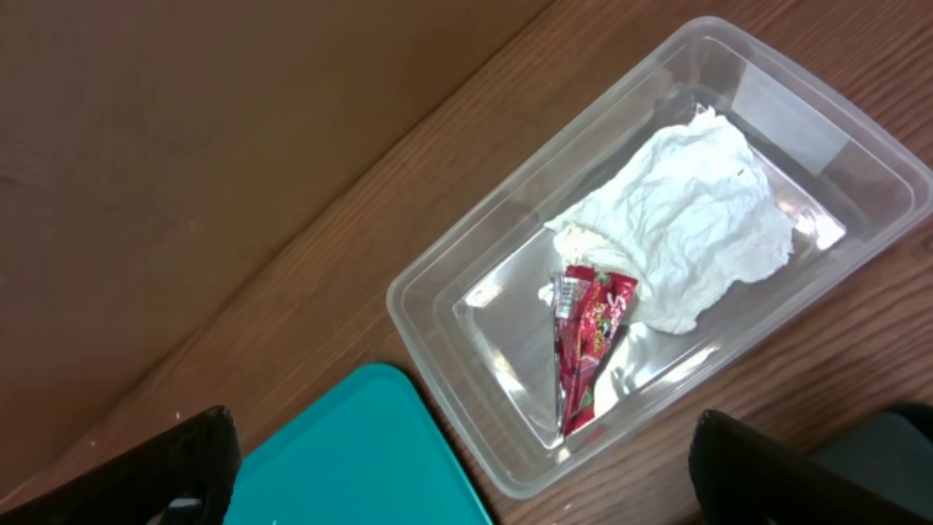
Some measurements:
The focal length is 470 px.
The estimated depth of the teal tray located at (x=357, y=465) from the camera is 47 cm.
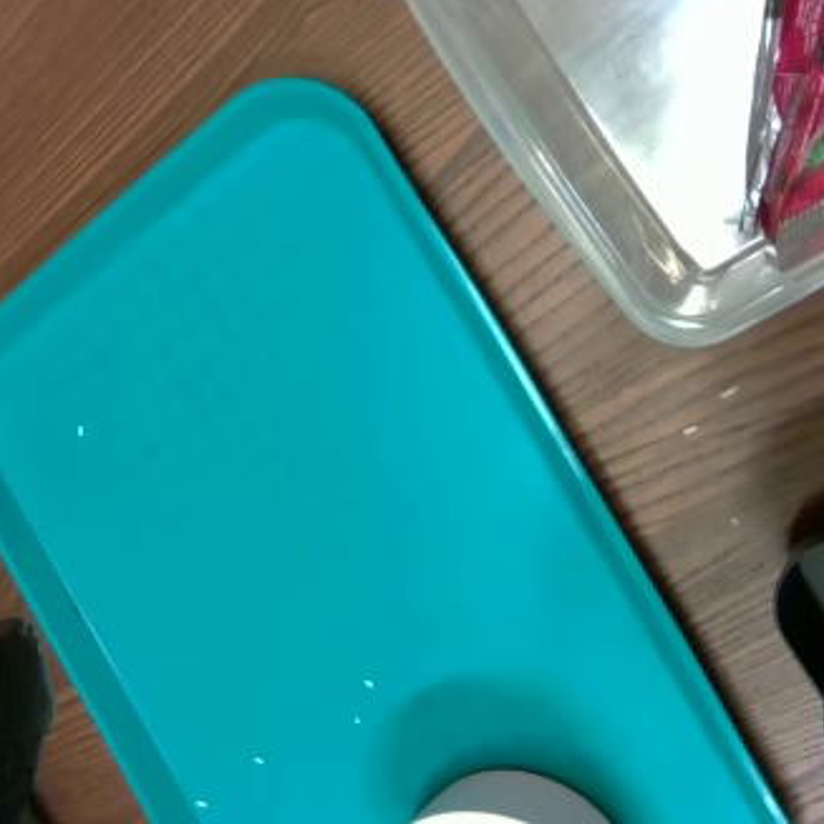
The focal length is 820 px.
The estimated depth of the teal tray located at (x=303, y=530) from the camera is 39 cm.
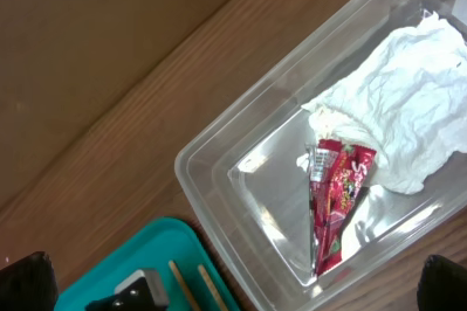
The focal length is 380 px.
The estimated depth of the teal tray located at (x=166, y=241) from the camera is 48 cm.
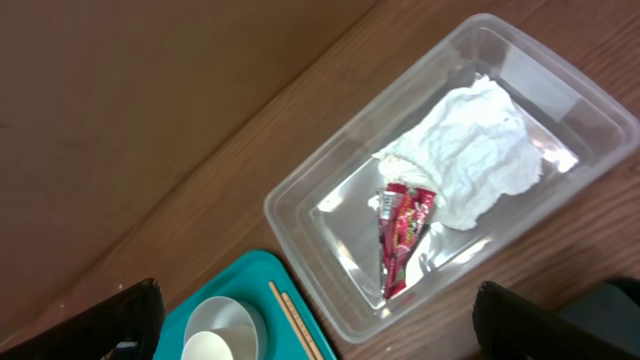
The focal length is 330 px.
The estimated depth of the small white bowl located at (x=223, y=313) from the camera is 48 cm.
